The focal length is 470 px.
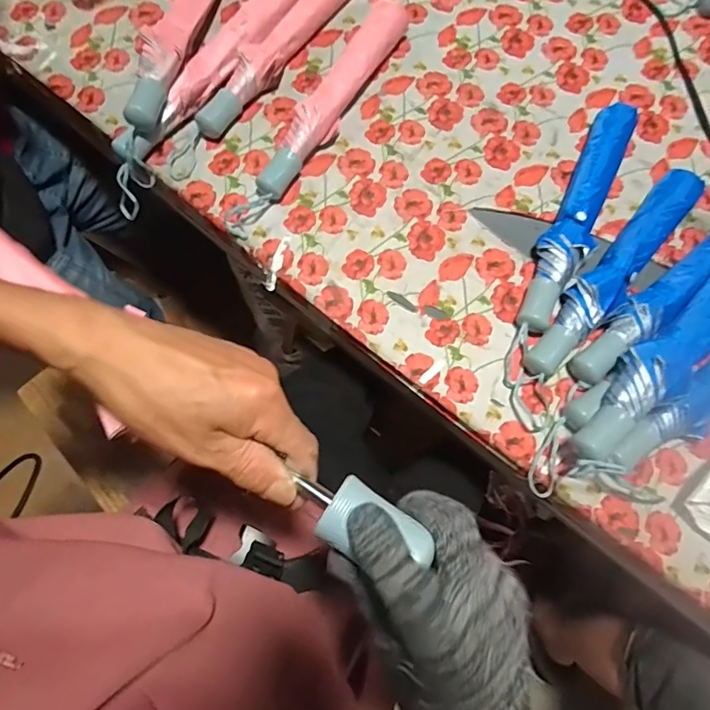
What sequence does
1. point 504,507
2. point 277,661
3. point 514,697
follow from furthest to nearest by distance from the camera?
1. point 504,507
2. point 277,661
3. point 514,697

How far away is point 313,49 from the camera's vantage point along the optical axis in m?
0.697

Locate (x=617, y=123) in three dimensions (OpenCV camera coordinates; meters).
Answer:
(0.353, -0.313, 0.632)

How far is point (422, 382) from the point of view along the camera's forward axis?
56.9cm

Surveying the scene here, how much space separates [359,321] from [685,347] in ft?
1.188

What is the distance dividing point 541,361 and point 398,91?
1.441ft

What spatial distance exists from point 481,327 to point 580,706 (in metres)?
0.966

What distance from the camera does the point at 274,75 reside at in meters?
0.660

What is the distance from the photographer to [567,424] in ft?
1.797

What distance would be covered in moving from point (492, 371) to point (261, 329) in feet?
2.941

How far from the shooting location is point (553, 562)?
3.722 feet

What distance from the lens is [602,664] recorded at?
2.558ft

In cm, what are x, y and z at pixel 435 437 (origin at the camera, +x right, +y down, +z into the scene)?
(20.5, 21.1, 122.9)

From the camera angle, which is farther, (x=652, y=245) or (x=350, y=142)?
(x=350, y=142)

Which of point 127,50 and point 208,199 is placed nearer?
point 208,199

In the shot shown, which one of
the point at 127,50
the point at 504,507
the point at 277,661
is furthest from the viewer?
the point at 504,507

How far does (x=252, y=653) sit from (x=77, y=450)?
1.544 feet

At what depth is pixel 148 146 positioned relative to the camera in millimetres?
623

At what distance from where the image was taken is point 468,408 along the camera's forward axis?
1.842 feet

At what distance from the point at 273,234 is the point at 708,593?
64.1cm

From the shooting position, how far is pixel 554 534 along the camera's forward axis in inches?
45.13

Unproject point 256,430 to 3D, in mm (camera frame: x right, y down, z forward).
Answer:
(-51, 39, 248)
